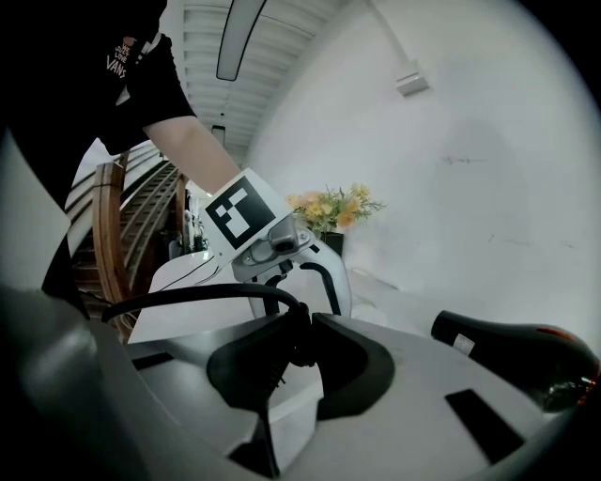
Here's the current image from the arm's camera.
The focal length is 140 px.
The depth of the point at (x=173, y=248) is 80.0 inches.
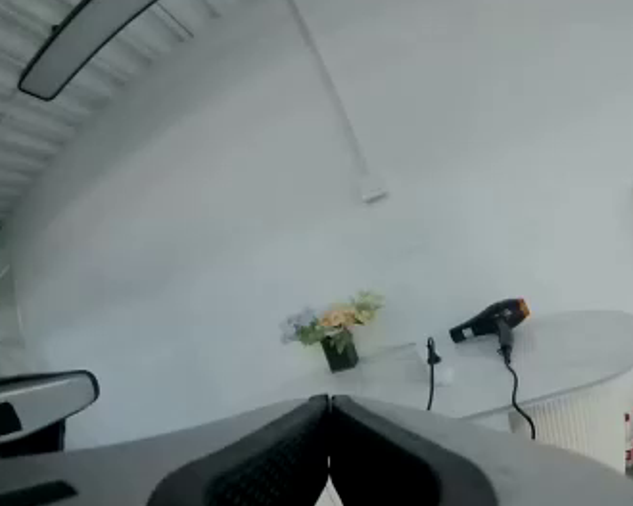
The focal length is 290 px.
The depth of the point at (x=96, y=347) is 60.7 inches.
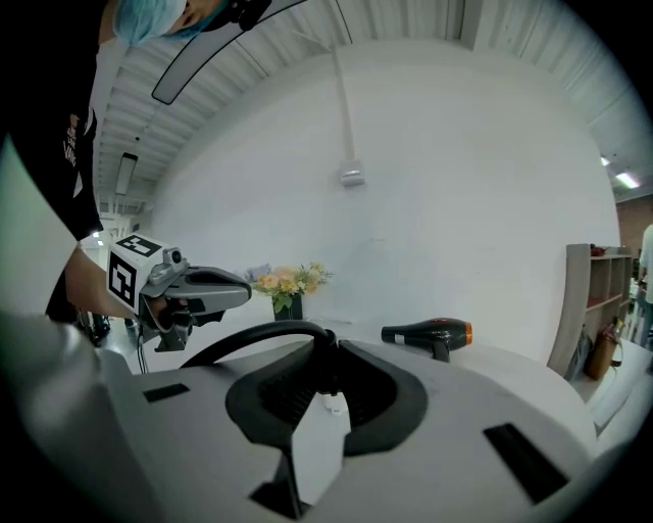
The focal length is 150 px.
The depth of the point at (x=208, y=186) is 37.1 inches.
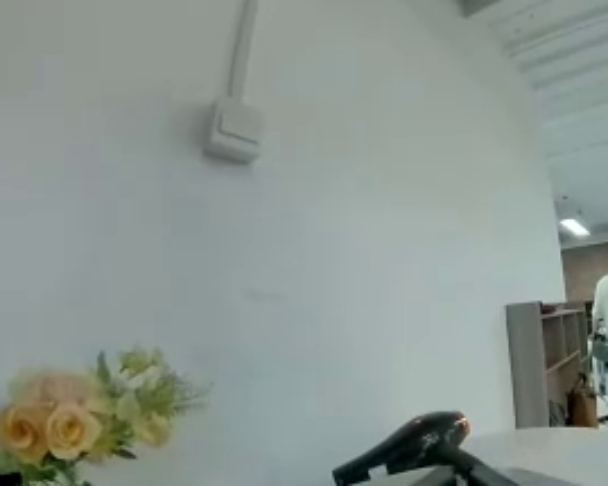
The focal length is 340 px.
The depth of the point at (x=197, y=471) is 19.0 inches.
